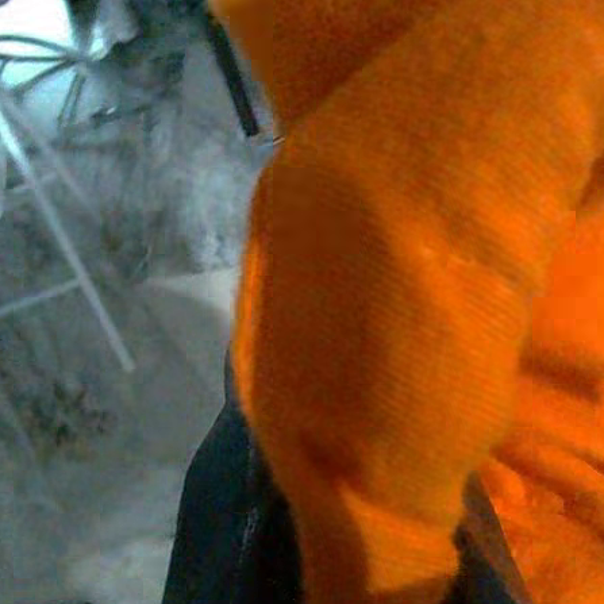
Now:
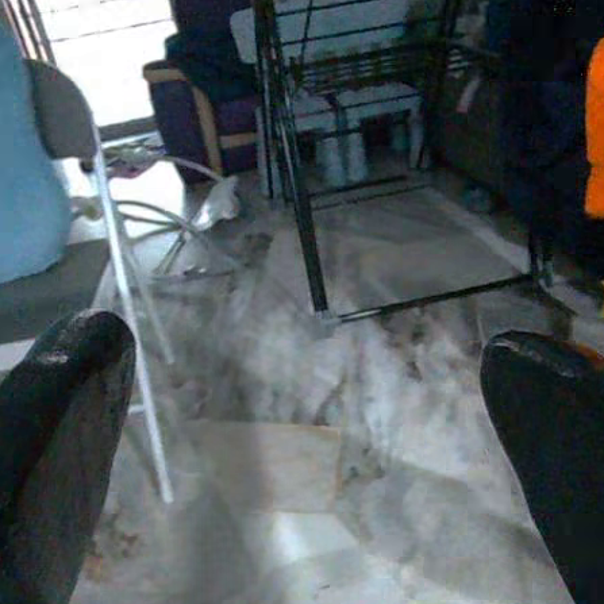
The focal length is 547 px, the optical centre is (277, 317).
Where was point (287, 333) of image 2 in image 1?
[220, 167]
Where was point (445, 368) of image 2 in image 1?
hidden
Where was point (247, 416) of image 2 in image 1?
[195, 267]
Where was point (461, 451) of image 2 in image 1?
hidden
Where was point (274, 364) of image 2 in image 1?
[213, 204]
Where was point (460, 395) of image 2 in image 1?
hidden
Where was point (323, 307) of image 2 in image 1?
[254, 130]
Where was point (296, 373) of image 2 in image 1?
[238, 211]
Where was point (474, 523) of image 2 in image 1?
hidden
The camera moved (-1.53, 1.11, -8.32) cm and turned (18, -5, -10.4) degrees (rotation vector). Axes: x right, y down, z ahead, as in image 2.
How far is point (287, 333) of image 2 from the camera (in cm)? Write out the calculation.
Same point in image 1: (220, 167)
Lens distortion: small
With the camera's turn undone = (220, 167) rotated by (-18, 5, 10.4) degrees = (281, 339)
Shift in x = 281 - 287 = -6 px, too small to triangulate
Depth by eye ≈ 135.6 cm
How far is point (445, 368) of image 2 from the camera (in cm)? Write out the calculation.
Same point in image 1: hidden, so can't triangulate
Depth by eye ≈ 117.6 cm
